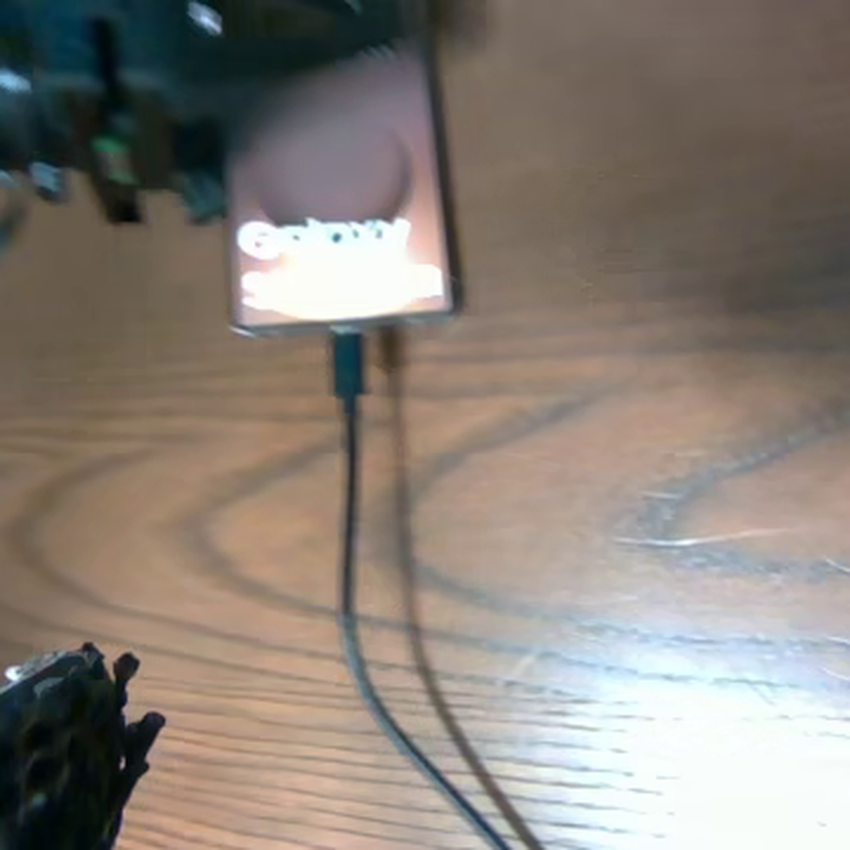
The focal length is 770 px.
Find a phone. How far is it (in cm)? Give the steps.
Pixel: (341, 234)
Edge pixels: (230, 193), (446, 170)
Span in pixels = sqrt((446 - 230)^2 + (193 - 170)^2) = 217 px
Actual span ≈ 7.5 cm
Depth = focal length * actual span / span in pixels = 770 * 7.5 / 217 = 26.6 cm
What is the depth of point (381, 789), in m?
0.270
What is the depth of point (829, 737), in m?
0.213
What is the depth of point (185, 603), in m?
0.316
